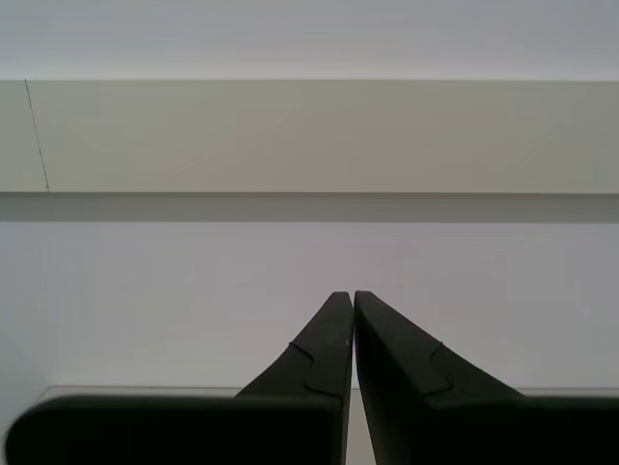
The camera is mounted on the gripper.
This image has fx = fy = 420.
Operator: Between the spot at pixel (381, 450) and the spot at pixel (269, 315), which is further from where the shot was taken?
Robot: That's the spot at pixel (269, 315).
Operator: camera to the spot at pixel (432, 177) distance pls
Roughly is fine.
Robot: 46 centimetres, roughly.
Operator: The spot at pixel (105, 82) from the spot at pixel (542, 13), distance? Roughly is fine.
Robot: Just about 47 centimetres.
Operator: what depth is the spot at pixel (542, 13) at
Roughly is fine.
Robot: 45 centimetres from the camera.
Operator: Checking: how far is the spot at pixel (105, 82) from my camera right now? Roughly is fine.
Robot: Looks like 43 centimetres.
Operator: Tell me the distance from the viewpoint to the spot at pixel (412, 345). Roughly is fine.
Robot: Roughly 7 centimetres from the viewpoint.
